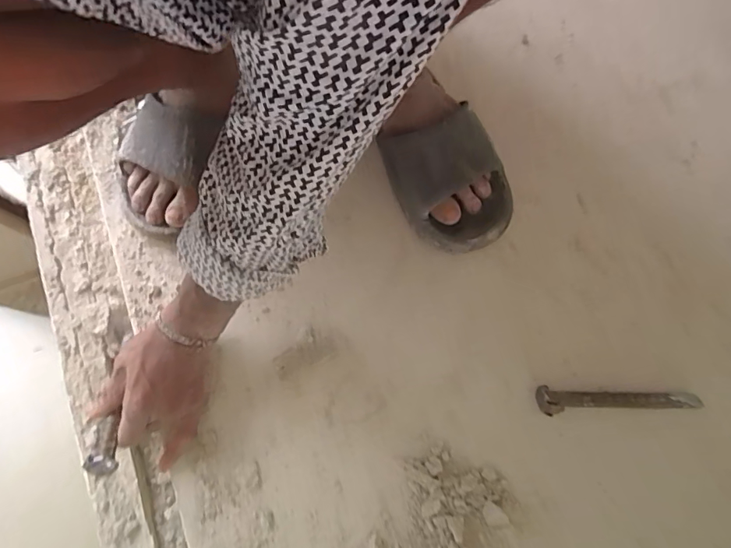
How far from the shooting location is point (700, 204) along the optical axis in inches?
22.08

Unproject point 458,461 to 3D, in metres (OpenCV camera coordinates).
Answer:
(0.094, 0.189, 0.471)

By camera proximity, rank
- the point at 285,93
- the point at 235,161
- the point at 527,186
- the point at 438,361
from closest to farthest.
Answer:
1. the point at 285,93
2. the point at 235,161
3. the point at 438,361
4. the point at 527,186

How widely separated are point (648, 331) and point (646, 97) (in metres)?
0.307

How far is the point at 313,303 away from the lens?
1.688 ft

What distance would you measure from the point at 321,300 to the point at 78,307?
0.981 ft

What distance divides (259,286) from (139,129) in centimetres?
27.7

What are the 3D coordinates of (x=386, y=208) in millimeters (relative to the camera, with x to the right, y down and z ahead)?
(24, -76, 536)

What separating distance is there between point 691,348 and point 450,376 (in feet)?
0.865

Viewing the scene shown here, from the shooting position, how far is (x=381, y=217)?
53.2 cm

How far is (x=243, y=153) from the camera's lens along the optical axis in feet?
0.950

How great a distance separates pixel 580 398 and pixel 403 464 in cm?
19.2

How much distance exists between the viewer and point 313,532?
458mm

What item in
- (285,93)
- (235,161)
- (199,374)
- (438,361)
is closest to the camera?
(285,93)

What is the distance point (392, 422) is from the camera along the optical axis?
1.589 ft

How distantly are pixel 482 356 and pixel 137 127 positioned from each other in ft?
1.486

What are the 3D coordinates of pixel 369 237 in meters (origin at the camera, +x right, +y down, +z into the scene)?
(0.005, -0.042, 0.530)

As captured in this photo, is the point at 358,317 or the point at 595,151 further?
the point at 595,151

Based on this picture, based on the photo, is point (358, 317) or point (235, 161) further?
point (358, 317)

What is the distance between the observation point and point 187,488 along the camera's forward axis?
1.546ft

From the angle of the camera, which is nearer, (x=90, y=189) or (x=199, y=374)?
(x=199, y=374)

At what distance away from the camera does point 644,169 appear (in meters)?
0.569

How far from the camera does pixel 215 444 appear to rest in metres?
0.481
